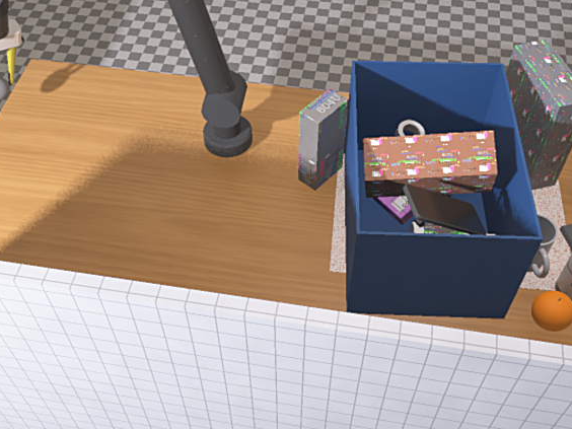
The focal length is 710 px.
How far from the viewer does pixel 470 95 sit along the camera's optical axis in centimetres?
129.5

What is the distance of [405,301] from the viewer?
114.5 cm

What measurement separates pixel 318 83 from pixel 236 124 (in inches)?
63.12

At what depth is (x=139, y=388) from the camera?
33.35 inches

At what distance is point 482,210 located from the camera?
1.316 meters

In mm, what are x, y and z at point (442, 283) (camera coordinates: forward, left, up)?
(1099, -242, -107)

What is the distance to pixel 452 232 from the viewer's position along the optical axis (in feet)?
3.669

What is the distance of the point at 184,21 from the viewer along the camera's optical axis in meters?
1.185

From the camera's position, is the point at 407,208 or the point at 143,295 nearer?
the point at 143,295

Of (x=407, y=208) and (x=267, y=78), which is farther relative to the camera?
(x=267, y=78)

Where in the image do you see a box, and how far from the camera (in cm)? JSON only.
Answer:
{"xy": [430, 163], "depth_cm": 111.0}

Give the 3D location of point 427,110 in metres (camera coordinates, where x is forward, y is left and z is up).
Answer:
(1.325, -0.262, 0.193)

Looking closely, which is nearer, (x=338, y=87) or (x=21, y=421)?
(x=21, y=421)

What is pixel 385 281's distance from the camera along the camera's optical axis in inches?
43.36

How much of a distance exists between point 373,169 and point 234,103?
323mm

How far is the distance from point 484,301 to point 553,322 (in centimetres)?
10.9

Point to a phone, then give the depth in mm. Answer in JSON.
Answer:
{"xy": [443, 211], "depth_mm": 1065}

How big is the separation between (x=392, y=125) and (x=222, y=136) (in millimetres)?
329

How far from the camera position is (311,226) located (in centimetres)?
129.6
